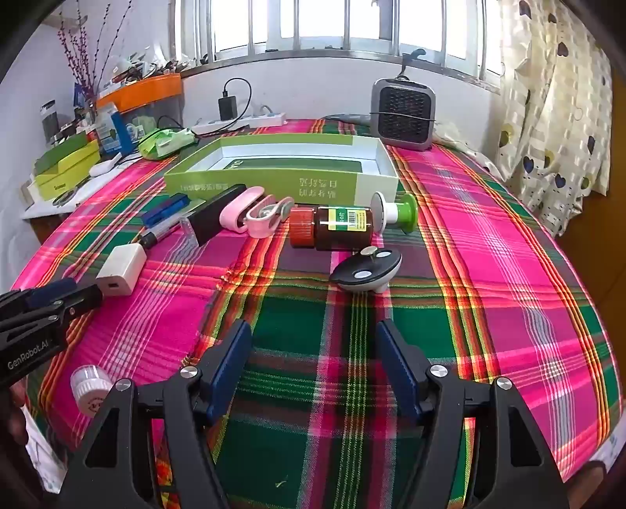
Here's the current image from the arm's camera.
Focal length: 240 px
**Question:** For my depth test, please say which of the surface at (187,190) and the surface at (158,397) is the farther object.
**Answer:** the surface at (187,190)

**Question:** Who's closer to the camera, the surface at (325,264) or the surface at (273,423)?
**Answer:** the surface at (273,423)

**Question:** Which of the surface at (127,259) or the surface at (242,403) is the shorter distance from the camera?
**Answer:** the surface at (242,403)

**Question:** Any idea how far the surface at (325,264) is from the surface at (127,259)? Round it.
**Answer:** about 6 inches

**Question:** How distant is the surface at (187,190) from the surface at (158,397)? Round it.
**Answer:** about 9 inches

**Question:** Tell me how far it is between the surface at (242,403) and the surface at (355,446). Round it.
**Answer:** about 2 inches

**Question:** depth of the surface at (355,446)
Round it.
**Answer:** about 3 inches

